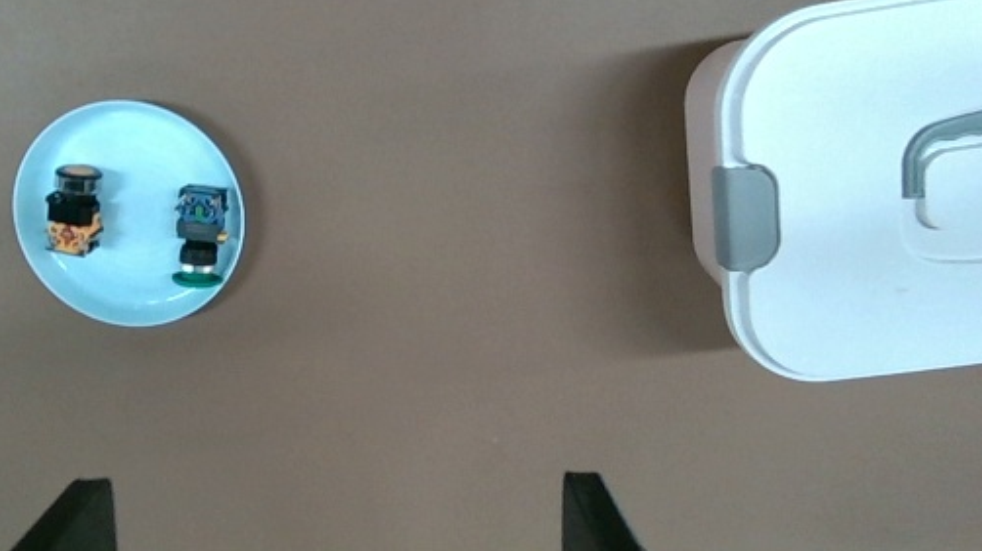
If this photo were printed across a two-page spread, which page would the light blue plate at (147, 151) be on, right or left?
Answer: left
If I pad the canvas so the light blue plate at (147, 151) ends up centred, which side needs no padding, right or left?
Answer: right
